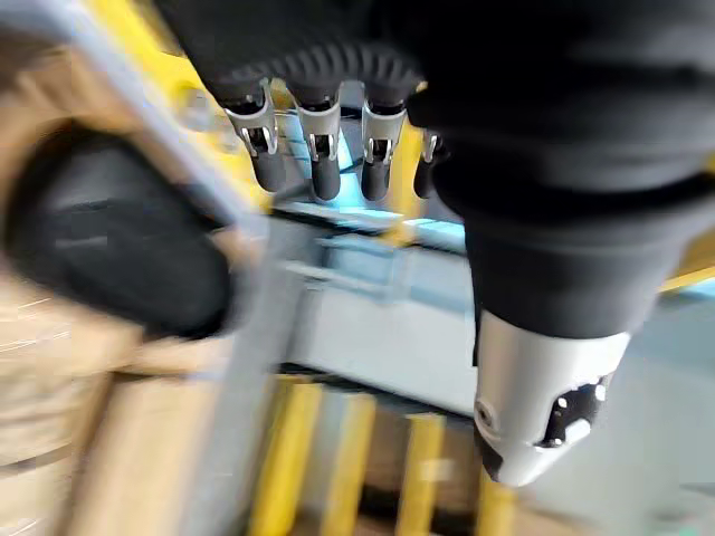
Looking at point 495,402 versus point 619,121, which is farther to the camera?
point 495,402

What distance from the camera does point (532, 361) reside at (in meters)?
0.068

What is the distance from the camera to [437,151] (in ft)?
0.438

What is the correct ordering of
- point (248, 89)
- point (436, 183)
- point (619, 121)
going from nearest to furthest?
point (619, 121)
point (436, 183)
point (248, 89)

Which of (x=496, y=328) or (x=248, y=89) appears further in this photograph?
(x=248, y=89)

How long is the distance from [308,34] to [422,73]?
0.082 feet

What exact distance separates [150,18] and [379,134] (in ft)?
1.888

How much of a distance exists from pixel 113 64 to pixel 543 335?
28.4 centimetres

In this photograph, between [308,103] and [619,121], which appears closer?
[619,121]

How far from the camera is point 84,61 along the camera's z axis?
0.649 ft

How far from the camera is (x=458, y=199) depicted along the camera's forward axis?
0.062 meters

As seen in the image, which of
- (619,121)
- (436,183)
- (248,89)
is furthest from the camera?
(248,89)

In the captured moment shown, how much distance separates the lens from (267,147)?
149 mm

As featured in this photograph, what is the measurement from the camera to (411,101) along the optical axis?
0.062m

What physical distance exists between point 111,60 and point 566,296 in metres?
0.284

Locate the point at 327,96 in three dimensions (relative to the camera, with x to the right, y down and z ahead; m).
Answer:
(-0.014, -0.066, 0.124)

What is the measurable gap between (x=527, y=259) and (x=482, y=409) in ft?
0.149

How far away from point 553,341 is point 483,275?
18 millimetres

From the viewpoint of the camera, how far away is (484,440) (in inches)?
3.56

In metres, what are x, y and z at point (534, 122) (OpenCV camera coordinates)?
(0.024, -0.022, 0.048)

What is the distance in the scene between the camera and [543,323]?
6.3cm

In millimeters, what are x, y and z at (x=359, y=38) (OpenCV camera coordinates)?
(-1, -43, 62)

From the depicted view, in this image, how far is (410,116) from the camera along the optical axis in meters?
0.064
